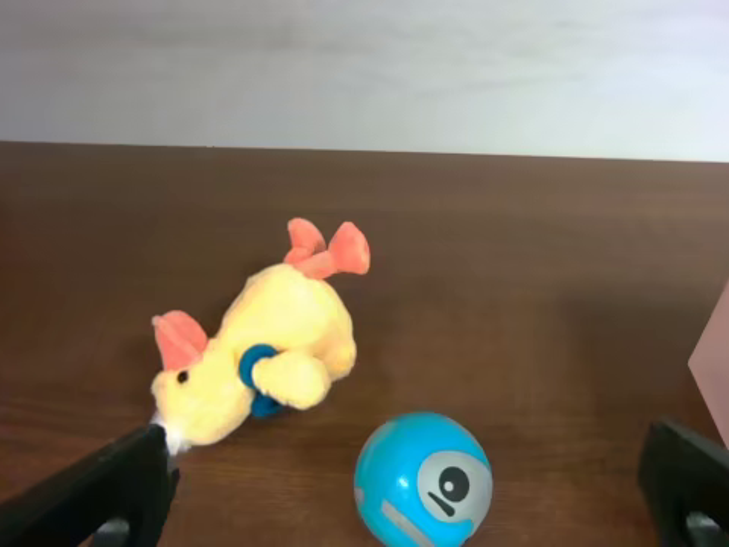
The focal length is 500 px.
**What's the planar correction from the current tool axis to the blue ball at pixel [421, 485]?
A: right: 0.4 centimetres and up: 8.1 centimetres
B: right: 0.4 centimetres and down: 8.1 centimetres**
B: right: 0.4 centimetres and down: 8.1 centimetres

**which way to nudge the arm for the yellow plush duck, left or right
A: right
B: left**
B: left

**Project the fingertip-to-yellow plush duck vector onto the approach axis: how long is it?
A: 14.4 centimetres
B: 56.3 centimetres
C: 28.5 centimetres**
A: 14.4 centimetres

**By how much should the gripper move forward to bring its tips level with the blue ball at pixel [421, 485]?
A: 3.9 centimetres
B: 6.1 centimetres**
B: 6.1 centimetres

